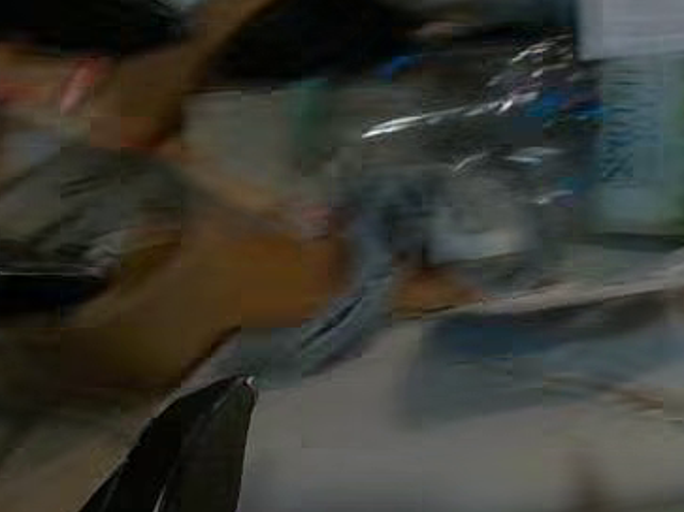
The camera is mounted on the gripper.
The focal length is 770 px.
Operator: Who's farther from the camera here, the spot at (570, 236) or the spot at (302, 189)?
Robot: The spot at (302, 189)
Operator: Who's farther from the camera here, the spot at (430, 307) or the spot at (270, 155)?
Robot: The spot at (270, 155)
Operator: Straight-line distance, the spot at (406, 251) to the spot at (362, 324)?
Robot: About 2.1 cm
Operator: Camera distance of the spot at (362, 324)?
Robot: About 18.3 cm
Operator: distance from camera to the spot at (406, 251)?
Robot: About 18.8 cm
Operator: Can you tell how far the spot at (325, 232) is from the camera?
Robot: About 19.8 cm
